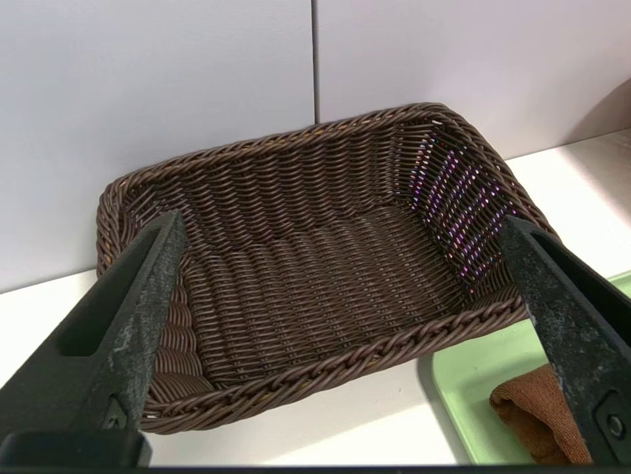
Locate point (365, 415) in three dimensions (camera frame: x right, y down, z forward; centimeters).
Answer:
(3.7, 13.3, 31.5)

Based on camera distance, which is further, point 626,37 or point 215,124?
point 626,37

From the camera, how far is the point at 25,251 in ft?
1.16

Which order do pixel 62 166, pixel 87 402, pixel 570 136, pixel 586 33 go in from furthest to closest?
pixel 570 136, pixel 586 33, pixel 62 166, pixel 87 402

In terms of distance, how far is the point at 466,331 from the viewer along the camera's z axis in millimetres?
249

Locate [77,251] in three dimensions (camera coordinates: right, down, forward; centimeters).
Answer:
(-21.3, 1.3, 37.4)

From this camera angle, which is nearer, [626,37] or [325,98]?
[325,98]

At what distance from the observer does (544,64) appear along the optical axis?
37.3 cm

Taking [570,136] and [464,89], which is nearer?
[464,89]

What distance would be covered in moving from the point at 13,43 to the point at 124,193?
0.11 m

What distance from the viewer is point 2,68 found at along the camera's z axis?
0.24 m

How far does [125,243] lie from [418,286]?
23.6 cm

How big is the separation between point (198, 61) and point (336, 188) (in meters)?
0.16

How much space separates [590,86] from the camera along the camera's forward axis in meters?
0.42

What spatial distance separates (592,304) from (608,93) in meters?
0.45

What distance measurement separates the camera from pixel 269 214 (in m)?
0.38

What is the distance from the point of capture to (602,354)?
0.08 meters

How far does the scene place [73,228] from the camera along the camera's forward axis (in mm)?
352

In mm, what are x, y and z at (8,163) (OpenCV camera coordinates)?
(-213, -51, 289)

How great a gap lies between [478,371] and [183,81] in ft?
0.99

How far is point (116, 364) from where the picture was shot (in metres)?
0.07

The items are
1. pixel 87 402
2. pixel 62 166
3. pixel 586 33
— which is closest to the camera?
pixel 87 402

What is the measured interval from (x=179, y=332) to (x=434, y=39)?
11.47 inches
